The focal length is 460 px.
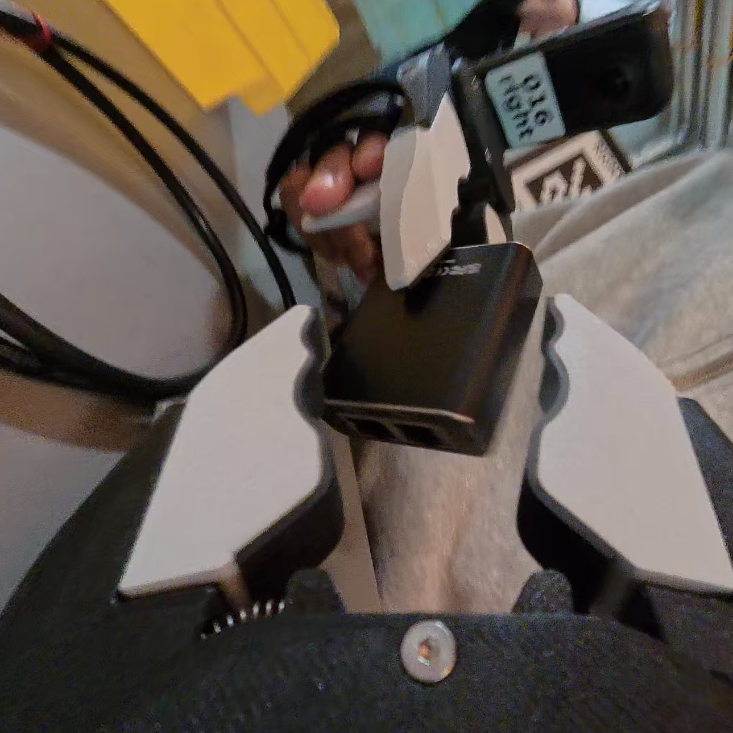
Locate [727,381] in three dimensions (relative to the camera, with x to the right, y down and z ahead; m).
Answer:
(0.202, 0.008, 0.227)

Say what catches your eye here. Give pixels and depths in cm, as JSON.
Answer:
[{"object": "black box-shaped switch", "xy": [422, 360], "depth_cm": 12.1}, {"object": "black-and-white square marker", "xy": [563, 177], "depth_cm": 84.5}, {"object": "white printed sticker", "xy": [525, 106], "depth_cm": 20.8}]

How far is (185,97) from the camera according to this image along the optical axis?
0.964 ft

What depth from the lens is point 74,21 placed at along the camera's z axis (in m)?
0.22

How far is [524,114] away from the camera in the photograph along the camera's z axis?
212 mm

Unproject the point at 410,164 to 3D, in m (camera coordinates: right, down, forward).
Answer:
(0.015, -0.062, 0.136)

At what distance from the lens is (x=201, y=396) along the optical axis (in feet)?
0.32

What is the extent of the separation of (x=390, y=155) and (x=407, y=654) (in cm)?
13.5

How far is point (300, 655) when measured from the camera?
53 millimetres

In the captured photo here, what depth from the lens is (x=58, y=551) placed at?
0.07 m

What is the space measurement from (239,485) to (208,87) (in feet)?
0.98

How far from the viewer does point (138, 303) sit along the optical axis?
0.17 m

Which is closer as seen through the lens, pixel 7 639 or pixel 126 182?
pixel 7 639

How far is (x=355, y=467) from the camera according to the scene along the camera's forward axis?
0.27 metres

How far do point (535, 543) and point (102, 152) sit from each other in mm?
212

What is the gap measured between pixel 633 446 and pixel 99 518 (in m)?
0.09
